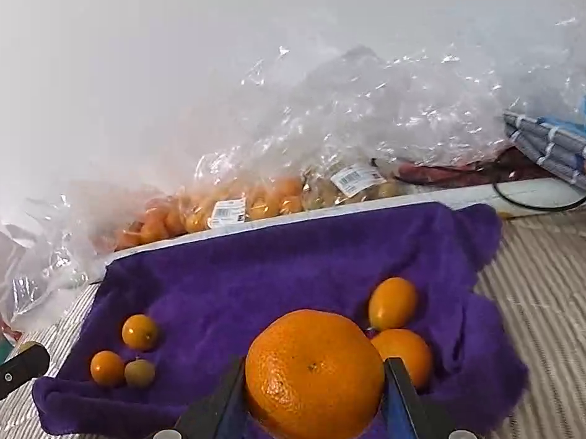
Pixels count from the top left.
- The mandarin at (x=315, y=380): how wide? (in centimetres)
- 4.0 cm.
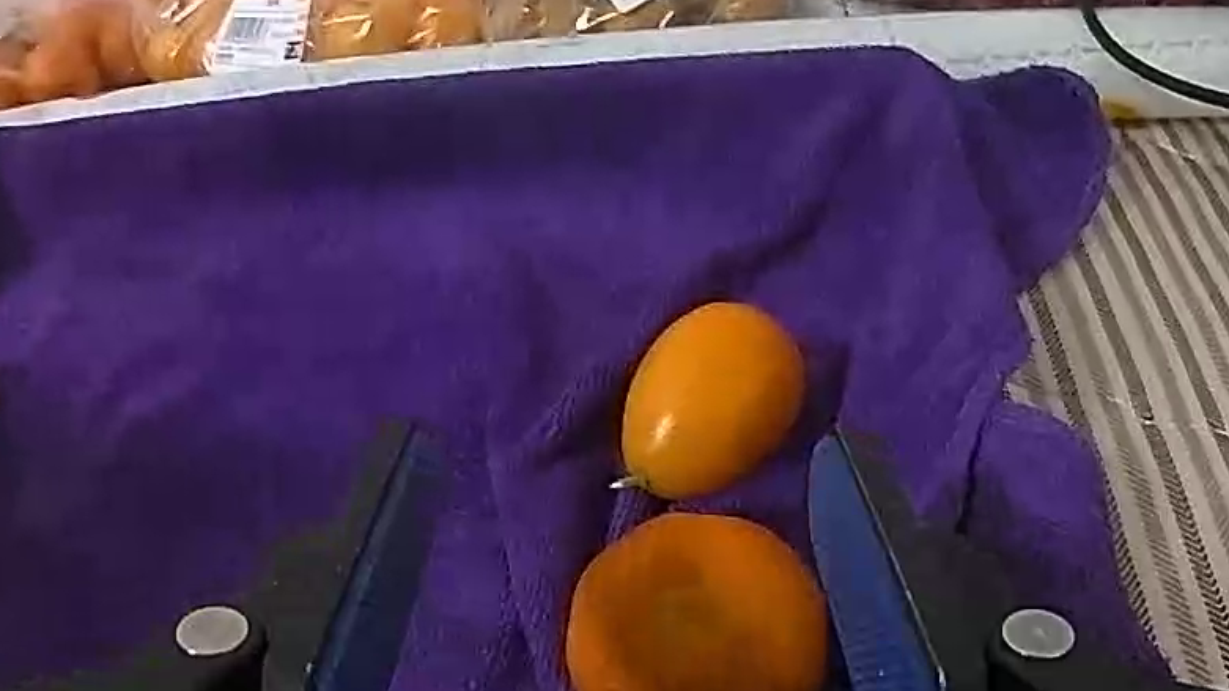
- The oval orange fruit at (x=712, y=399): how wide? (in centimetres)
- 4.1 cm.
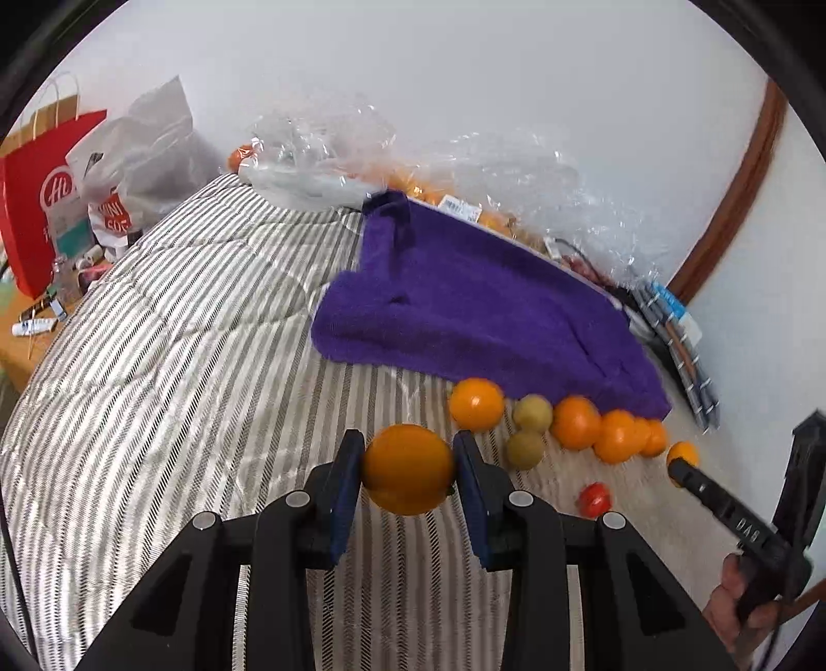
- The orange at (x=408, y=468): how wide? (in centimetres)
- 3.1 cm.
